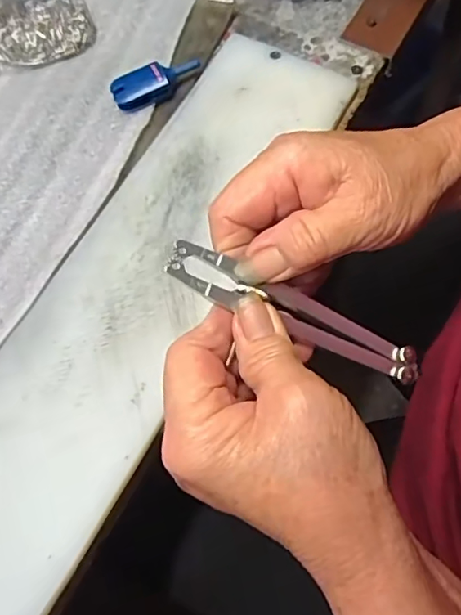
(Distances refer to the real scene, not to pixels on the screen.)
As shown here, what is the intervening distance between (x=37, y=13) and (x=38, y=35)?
0.57 inches

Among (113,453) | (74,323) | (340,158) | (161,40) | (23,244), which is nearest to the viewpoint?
(340,158)

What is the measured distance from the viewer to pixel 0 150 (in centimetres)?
35.5

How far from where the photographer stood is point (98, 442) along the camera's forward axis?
0.270 metres

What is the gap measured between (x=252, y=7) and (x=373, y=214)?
0.259 meters

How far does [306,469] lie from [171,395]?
53 millimetres

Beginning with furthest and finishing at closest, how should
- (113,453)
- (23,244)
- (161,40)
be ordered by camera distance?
(161,40) > (23,244) > (113,453)

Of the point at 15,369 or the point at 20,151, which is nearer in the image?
the point at 15,369

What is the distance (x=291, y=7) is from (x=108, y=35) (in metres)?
0.127

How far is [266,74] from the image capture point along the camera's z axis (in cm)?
35.4

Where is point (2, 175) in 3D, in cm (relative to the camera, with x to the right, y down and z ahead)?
(-13.4, -7.9, 34.7)

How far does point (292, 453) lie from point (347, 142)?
0.388 feet

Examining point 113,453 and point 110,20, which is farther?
point 110,20

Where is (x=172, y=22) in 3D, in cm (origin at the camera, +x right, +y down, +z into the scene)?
(-3.8, -19.2, 38.0)

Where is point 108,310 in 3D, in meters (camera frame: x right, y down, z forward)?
(-0.063, 0.002, 0.298)

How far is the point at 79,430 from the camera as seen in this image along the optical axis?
27.3cm

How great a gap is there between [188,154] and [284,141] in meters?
0.132

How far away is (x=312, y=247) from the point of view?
8.14 inches

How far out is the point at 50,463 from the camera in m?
0.269

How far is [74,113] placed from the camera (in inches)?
14.26

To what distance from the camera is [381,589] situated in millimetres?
167

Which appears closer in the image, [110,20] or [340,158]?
[340,158]

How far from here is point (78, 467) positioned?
266 millimetres
